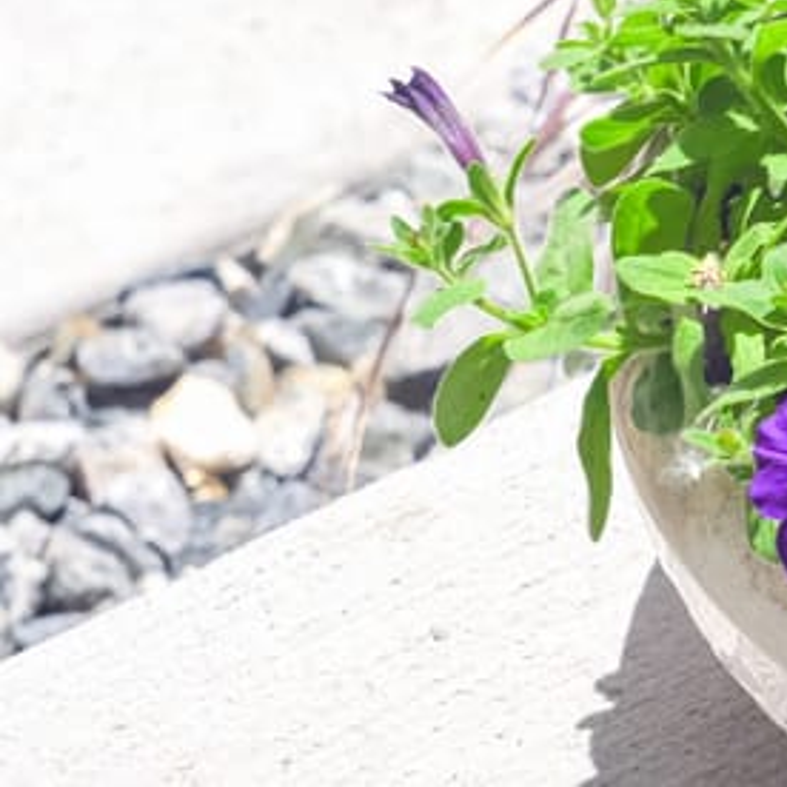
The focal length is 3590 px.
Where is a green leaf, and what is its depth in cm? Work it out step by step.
Pixel: (597, 449)
Endpoints: (594, 540), (605, 360)
Size in pixels = √((605 - 594)² + (540 - 360)²) = 180 px
True size ≈ 4.9 cm
Distance from the camera = focal length × true size / size in pixels = 3590 × 4.9 / 180 = 97.7 cm
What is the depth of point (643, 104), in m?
0.998
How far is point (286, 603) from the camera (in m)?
1.285
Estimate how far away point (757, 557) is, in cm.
94.6
